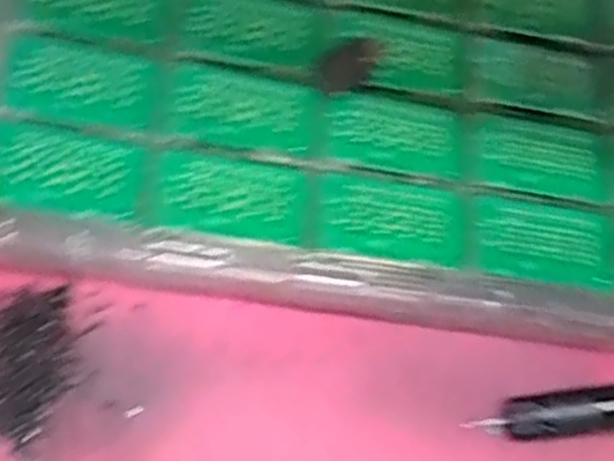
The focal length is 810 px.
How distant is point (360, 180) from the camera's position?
0.599 m

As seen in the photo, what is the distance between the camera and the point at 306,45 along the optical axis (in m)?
0.627

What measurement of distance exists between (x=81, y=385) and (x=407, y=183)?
0.915 ft

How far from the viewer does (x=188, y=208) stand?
1.853 feet

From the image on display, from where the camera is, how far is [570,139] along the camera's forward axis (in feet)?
2.122

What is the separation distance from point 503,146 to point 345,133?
0.407ft

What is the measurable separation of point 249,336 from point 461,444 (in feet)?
0.591

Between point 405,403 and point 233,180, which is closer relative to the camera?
point 233,180

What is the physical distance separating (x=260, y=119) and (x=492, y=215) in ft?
0.611

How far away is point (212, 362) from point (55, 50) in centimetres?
25.5

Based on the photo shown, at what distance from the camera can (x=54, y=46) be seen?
0.575 metres

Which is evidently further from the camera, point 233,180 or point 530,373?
point 530,373

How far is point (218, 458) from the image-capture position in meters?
0.589

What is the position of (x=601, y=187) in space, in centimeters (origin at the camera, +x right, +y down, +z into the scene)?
(22.7, -3.3, 63.9)

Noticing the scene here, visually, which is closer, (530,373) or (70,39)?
(70,39)

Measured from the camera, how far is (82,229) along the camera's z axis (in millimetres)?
540

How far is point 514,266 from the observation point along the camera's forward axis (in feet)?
1.977

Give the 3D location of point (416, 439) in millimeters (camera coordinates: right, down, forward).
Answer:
(82, 157, 621)

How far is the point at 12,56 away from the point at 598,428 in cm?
50.5

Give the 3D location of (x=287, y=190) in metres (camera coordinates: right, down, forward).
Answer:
(-0.014, -0.029, 0.581)

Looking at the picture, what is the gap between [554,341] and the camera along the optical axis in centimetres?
63.6
